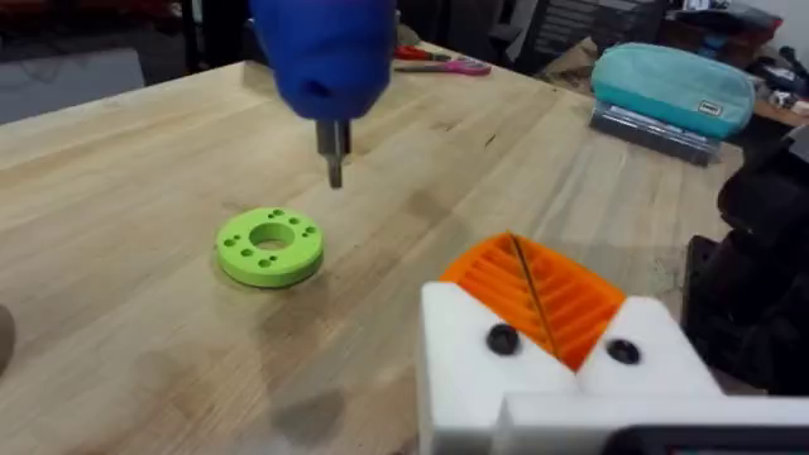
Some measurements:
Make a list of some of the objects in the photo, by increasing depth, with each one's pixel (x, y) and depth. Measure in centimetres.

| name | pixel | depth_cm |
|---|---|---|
| green ring | [239, 254] | 37.3 |
| teal pencil case | [694, 92] | 71.2 |
| pink scissors | [460, 66] | 87.8 |
| red pliers | [401, 52] | 88.3 |
| black mesh chair | [556, 27] | 171.8 |

